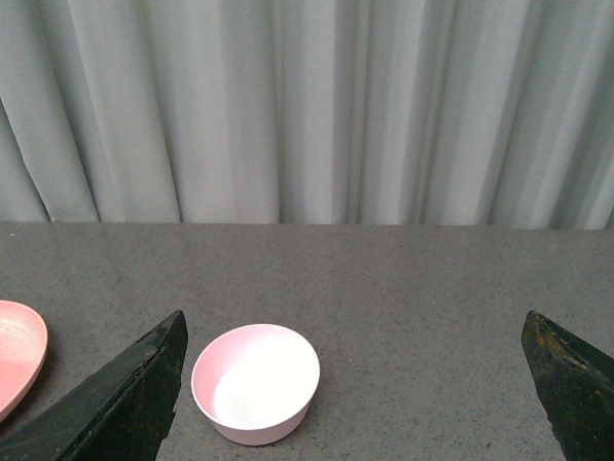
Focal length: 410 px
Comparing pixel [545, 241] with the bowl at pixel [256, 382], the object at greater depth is pixel [545, 241].
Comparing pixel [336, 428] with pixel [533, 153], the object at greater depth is pixel [533, 153].
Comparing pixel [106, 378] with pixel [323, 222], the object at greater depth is pixel [323, 222].
